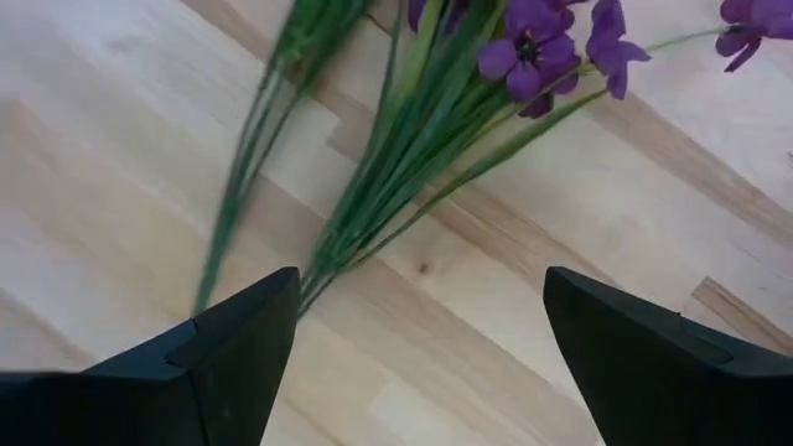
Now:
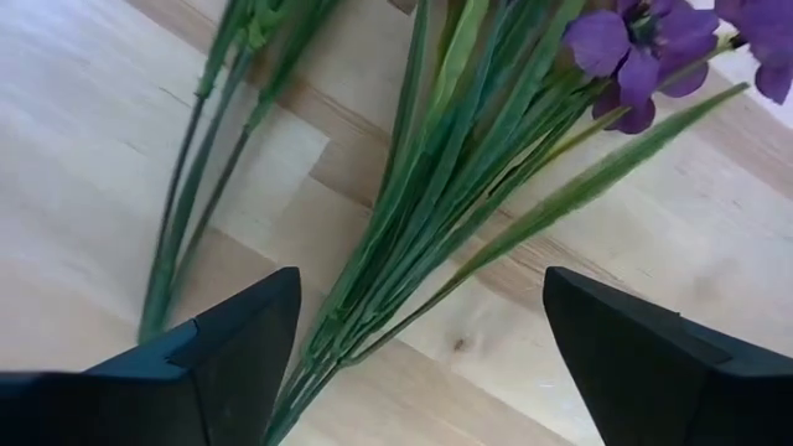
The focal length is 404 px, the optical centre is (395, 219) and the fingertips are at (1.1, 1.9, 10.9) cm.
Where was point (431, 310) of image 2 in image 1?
[400, 236]
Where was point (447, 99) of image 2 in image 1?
[411, 92]
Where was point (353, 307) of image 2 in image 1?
[346, 226]
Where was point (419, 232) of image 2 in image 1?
[389, 176]
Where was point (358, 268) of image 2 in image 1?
[349, 198]
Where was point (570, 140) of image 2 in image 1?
[495, 122]
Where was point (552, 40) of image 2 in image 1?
[473, 54]
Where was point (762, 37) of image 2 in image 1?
[602, 57]
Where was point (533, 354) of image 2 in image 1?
[477, 280]
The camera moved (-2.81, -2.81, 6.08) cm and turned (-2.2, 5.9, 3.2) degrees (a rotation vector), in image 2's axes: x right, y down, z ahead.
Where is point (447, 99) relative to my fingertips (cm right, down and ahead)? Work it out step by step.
In image 1: (411, 92)
Lens distortion: small
With the camera's turn undone = (411, 92) rotated by (2.2, -5.9, -3.2) degrees = (362, 75)
Parallax in x = 362 - 447 = -85 px
Pixels from centre = 362 - 395 = -33 px
Depth = (focal length * move right - pixels from centre * move ahead) / parallax = (404 * (-2.81) - (-33) * 6.08) / (-85) = (-1135.24 - (-200.64)) / (-85) = -934.6 / (-85) = 11.0 cm
Right of the camera = (x - centre x) * depth / focal length = (447 - 395) * 11.0 / 404 = 1.4 cm
Down from the camera = (y - centre y) * depth / focal length = (99 - 219) * 11.0 / 404 = -3.3 cm
Offset = (right, down, depth) - fingertips = (1.4, -3.3, 11.0) - (1.1, 1.9, 10.9) = (0.3, -5.2, 0.1) cm
Between the fingers? no
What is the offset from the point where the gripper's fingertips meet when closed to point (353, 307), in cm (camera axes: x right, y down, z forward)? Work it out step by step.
In image 1: (346, 226)
Lens distortion: small
With the camera's turn undone = (346, 226) rotated by (2.2, -5.9, -3.2) degrees = (303, 214)
Parallax in y = 214 - 307 = -93 px
Pixels from centre = 214 - 219 = -5 px
Depth = (focal length * move down - pixels from centre * move ahead) / parallax = (404 * (-2.81) - (-5) * 6.08) / (-93) = (-1135.24 - (-30.4)) / (-93) = -1104.84 / (-93) = 11.9 cm
Right of the camera = (x - centre x) * depth / focal length = (353 - 395) * 11.9 / 404 = -1.2 cm
Down from the camera = (y - centre y) * depth / focal length = (307 - 219) * 11.9 / 404 = 2.6 cm
Offset = (right, down, depth) - fingertips = (-1.2, 2.6, 11.9) - (1.1, 1.9, 10.9) = (-2.3, 0.7, 1.0) cm
Between the fingers? maybe
